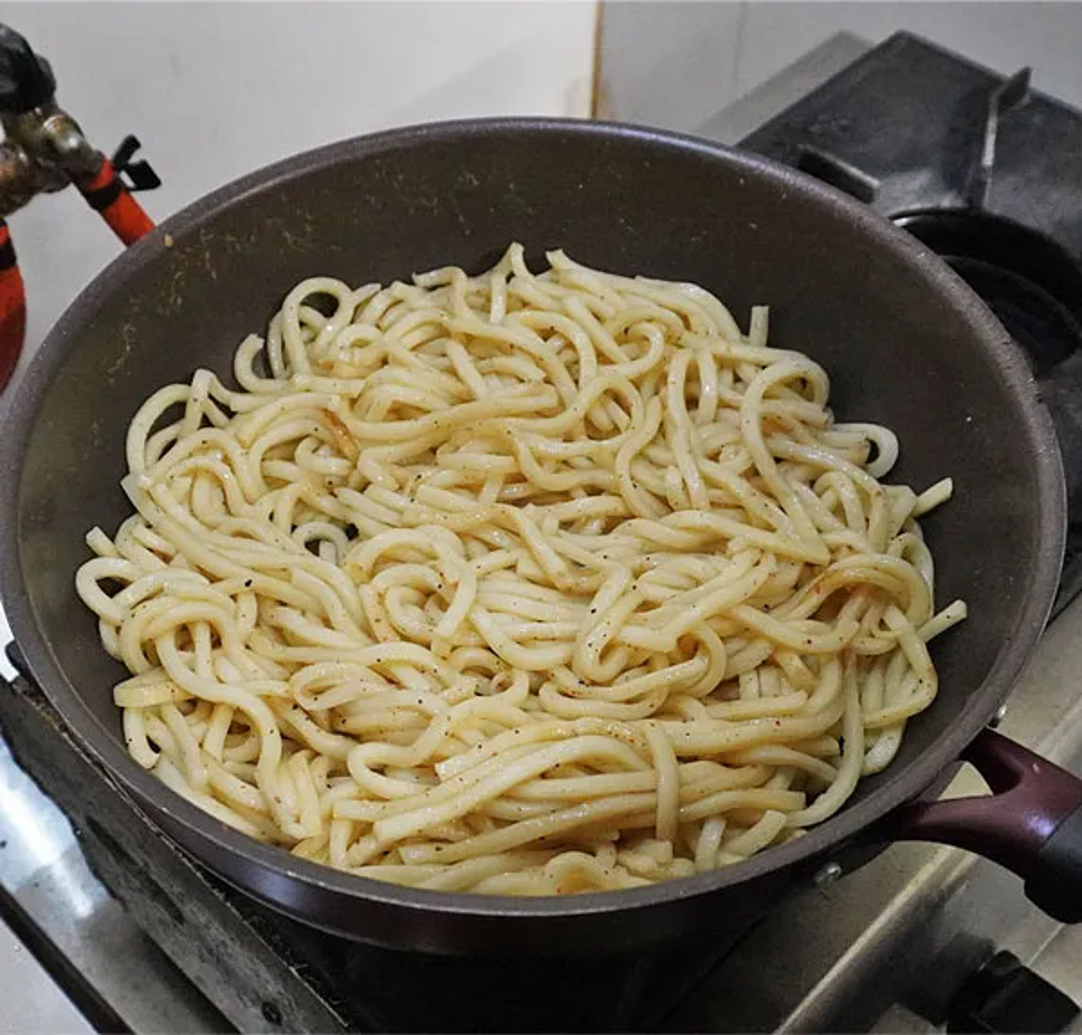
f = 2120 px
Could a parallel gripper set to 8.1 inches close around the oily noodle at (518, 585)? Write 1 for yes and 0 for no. 0
